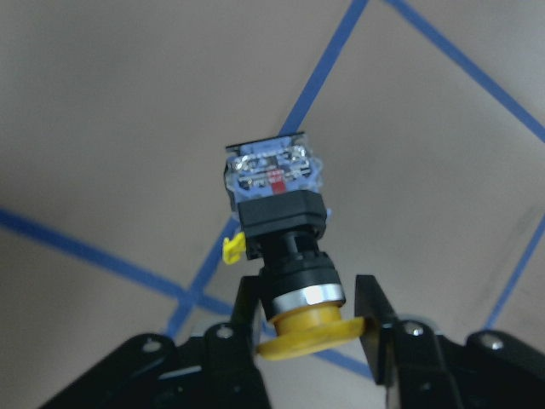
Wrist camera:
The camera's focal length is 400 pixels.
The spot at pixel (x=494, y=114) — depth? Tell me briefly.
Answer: About 30.3 cm from the camera.
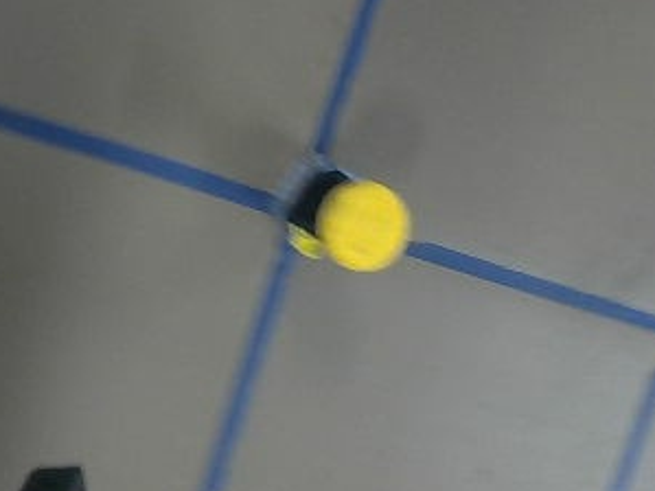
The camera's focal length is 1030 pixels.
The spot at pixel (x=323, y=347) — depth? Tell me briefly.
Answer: About 52.2 cm from the camera.
